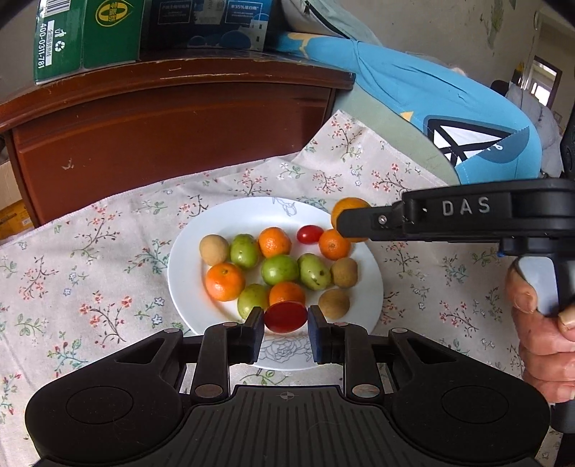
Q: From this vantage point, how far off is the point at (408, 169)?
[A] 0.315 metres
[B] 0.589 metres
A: [A] 0.315 metres
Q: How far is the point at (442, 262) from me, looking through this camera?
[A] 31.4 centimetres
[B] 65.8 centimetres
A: [A] 31.4 centimetres
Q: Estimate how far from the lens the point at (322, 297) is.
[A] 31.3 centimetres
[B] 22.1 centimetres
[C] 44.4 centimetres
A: [B] 22.1 centimetres
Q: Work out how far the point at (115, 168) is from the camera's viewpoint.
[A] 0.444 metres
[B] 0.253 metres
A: [B] 0.253 metres
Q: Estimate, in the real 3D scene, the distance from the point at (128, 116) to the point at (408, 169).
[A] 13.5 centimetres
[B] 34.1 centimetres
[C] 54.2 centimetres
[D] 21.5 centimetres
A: [B] 34.1 centimetres
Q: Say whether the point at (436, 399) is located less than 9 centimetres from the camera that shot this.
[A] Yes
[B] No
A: [A] Yes
